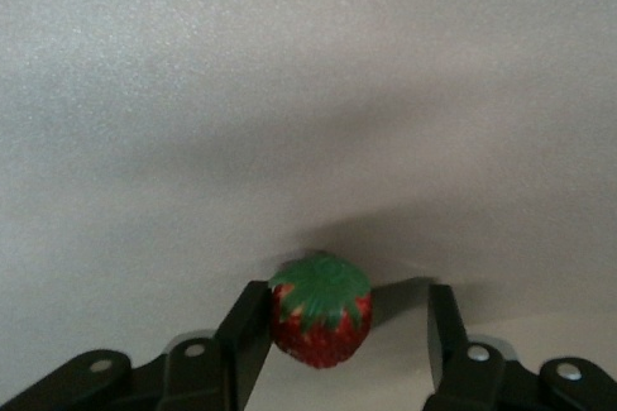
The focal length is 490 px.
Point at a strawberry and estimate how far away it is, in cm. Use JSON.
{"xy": [320, 294], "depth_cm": 13.9}
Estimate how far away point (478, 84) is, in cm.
13.8
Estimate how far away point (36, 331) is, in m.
0.174
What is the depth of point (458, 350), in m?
0.118
